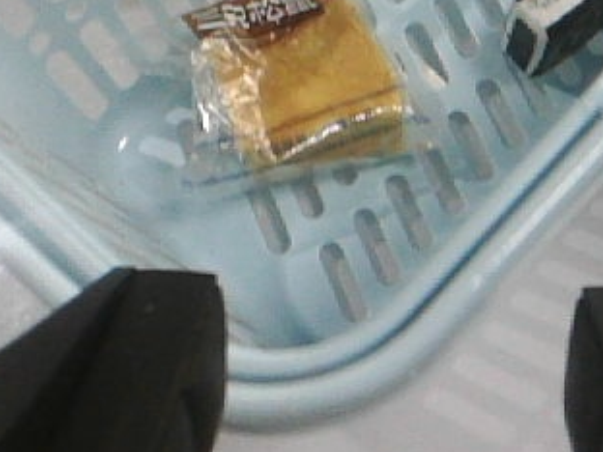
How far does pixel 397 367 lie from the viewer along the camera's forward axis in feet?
0.770

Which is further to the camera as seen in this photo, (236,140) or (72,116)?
(72,116)

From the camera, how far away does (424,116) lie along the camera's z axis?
1.459 feet

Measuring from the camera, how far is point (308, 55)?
0.411 meters

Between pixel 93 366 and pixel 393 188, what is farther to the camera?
pixel 393 188

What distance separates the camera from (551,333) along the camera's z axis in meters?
0.415

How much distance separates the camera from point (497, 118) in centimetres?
43.9

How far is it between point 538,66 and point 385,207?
0.317 ft

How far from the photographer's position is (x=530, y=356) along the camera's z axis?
41.3cm

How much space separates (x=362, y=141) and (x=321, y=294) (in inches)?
2.75

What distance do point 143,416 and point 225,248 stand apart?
348 mm

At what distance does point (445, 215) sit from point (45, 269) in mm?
217

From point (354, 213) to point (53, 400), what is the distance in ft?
1.140

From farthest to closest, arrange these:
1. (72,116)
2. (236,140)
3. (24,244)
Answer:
(72,116), (236,140), (24,244)

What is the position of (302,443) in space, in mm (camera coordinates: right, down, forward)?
(1, 91, 416)

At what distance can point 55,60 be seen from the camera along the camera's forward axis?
1.307ft

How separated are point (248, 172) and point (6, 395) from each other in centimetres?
36.2

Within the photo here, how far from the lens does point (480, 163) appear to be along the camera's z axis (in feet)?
1.423

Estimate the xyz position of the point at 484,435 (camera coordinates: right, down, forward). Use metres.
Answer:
(0.077, 0.088, 0.407)

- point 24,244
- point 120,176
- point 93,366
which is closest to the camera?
point 93,366

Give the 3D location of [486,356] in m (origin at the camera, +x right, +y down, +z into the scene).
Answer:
(0.081, 0.057, 0.416)

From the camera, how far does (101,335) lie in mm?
104
